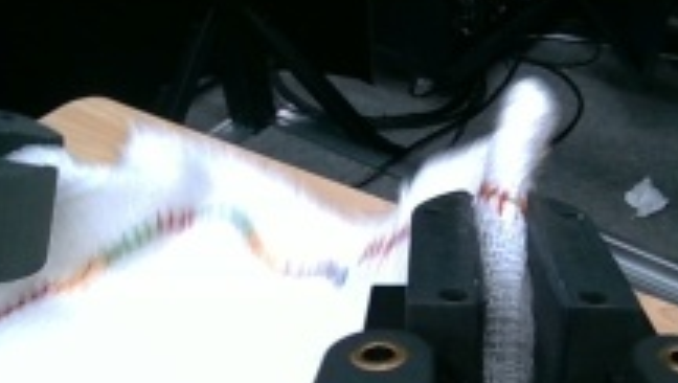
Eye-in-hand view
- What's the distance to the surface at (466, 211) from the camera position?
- about 9.9 cm
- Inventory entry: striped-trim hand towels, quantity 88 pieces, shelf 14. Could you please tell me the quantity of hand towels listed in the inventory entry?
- The listed quantity is 88 pieces.
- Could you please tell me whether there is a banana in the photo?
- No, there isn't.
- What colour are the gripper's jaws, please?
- The gripper's jaws are black.
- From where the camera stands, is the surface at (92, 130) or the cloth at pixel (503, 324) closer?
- the cloth at pixel (503, 324)
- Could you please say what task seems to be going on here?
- A robot or hand-held gripper seems to be handling a piece of fabric, perhaps to spread or fold it.
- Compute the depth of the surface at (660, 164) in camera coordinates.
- about 140.6 cm
